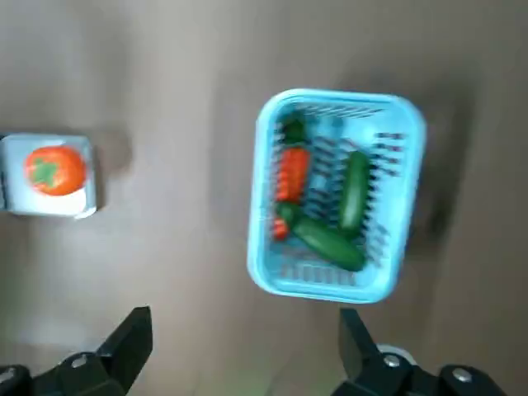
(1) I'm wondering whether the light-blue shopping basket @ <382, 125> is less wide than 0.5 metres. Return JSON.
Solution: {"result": true}
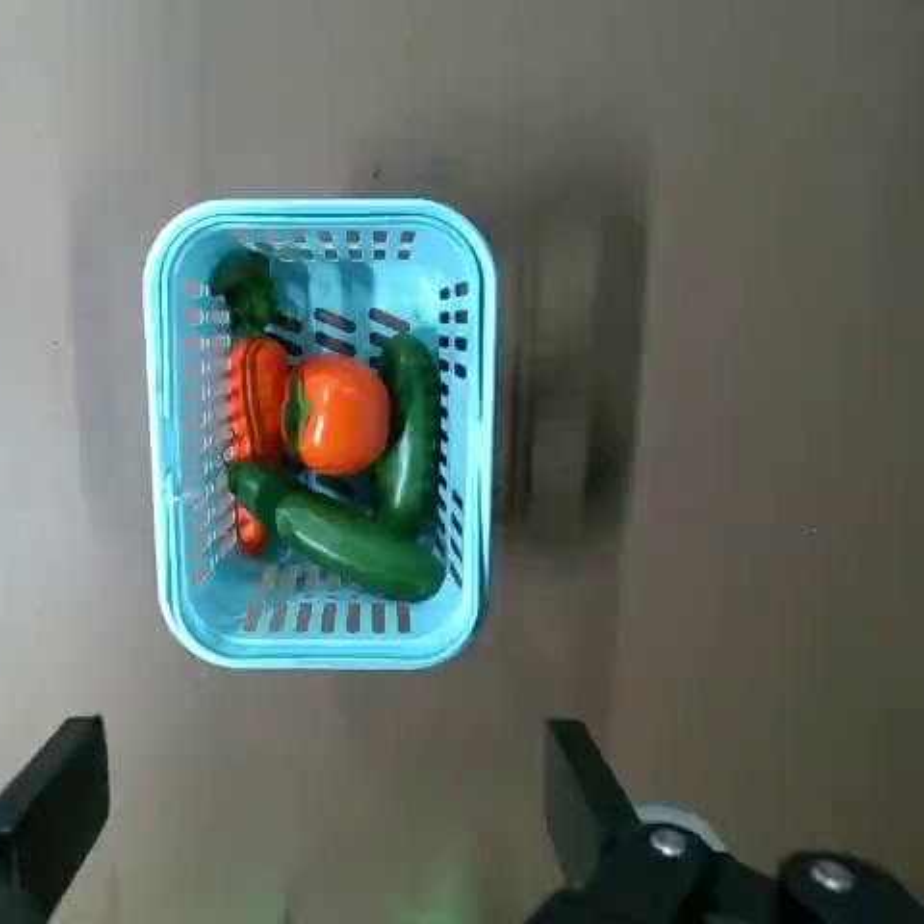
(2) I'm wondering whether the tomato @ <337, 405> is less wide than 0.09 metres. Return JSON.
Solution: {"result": true}
